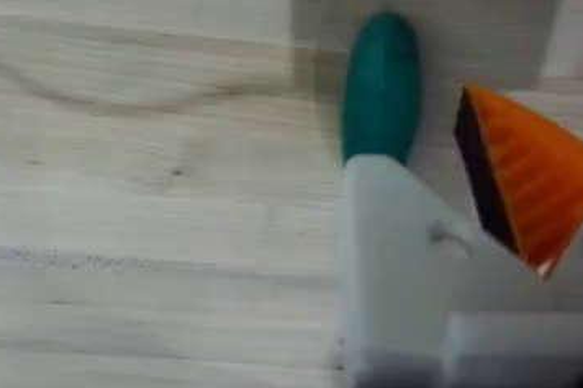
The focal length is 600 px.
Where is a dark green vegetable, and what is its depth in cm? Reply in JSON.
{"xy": [382, 82], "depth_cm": 22.9}
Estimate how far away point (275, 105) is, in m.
0.26
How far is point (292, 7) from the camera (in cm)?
24.2
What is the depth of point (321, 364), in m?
0.33
